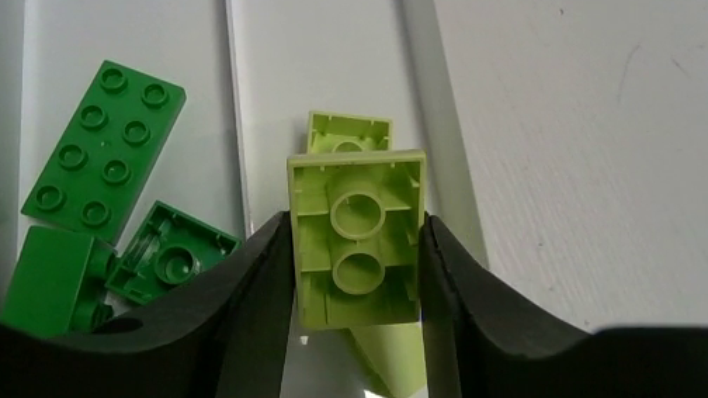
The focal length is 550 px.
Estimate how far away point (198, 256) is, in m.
0.183
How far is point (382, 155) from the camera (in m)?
0.134
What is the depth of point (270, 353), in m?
0.108
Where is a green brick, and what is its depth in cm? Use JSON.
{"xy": [87, 190], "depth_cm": 19.1}
